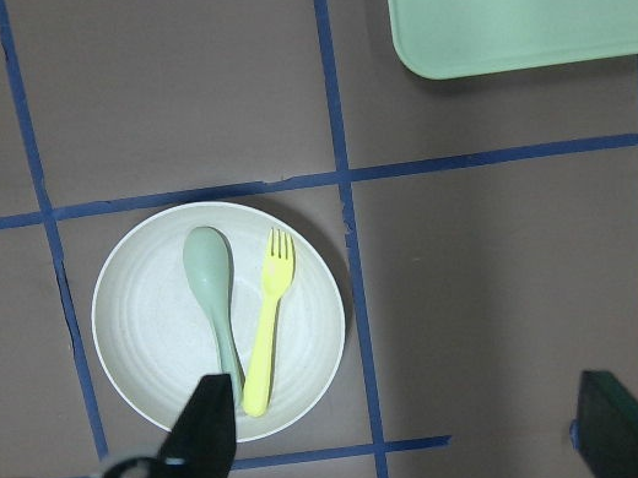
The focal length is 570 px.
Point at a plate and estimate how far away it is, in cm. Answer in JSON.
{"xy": [155, 347], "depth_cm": 47.3}
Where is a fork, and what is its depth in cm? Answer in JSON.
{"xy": [281, 260], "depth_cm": 45.1}
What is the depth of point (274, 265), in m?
0.45
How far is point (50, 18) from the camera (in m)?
0.42
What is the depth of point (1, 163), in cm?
44.5
